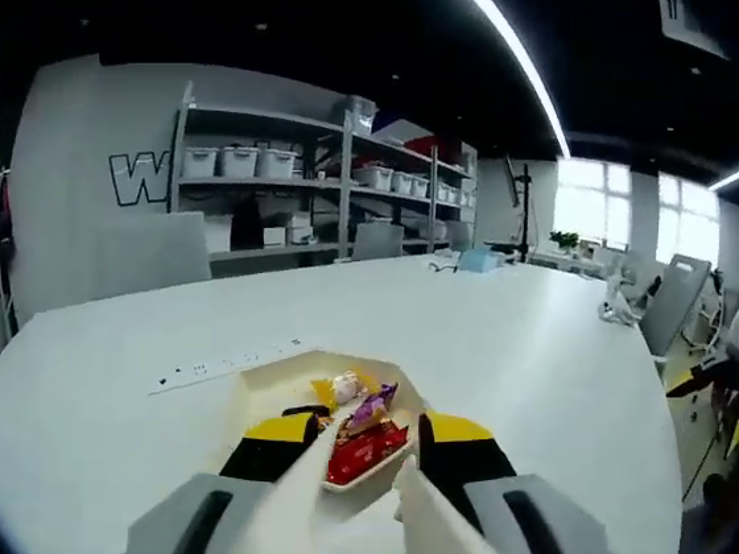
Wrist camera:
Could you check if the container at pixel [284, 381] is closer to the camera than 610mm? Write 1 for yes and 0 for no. 1
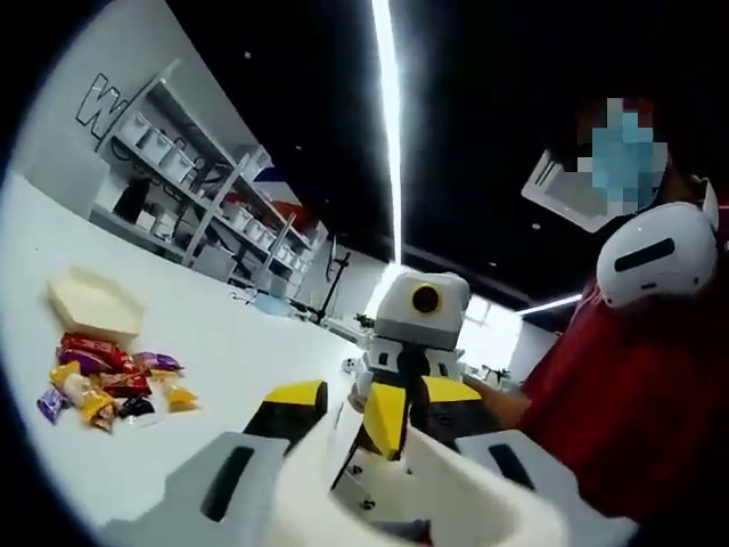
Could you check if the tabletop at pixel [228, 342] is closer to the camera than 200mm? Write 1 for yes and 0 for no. 0
